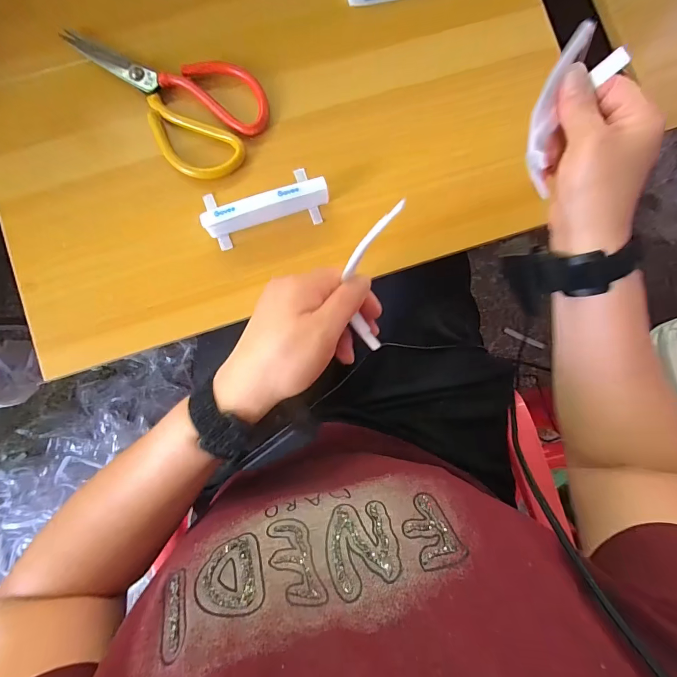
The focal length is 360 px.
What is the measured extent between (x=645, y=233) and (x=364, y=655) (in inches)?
45.00

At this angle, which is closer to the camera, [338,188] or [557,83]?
[557,83]

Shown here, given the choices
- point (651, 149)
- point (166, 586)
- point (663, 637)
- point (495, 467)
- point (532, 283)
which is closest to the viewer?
point (663, 637)

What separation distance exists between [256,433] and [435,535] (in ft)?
0.463

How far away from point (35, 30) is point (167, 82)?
14.9 centimetres

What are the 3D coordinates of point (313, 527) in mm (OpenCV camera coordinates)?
(-16, 124, 237)

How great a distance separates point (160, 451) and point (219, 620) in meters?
0.112

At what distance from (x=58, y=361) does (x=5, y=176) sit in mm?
189

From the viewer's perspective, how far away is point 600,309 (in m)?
0.298

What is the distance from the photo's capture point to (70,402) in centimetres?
84.0

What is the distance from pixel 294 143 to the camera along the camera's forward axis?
1.196ft

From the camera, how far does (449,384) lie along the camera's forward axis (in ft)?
1.266

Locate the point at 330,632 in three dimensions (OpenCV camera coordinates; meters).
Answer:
(-0.004, 0.154, 0.189)

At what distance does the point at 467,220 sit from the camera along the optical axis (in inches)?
14.35

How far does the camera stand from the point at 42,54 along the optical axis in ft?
1.196

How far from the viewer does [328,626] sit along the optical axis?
0.627 feet

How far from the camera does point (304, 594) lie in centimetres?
20.4

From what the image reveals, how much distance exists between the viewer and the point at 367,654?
17.8 cm

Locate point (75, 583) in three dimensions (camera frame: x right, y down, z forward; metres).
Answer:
(-0.178, 0.166, 0.245)

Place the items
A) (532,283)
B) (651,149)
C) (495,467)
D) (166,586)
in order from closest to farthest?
1. (166,586)
2. (651,149)
3. (532,283)
4. (495,467)

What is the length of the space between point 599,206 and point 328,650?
335mm

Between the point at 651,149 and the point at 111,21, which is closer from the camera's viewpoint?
the point at 651,149

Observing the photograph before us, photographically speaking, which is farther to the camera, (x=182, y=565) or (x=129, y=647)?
(x=182, y=565)
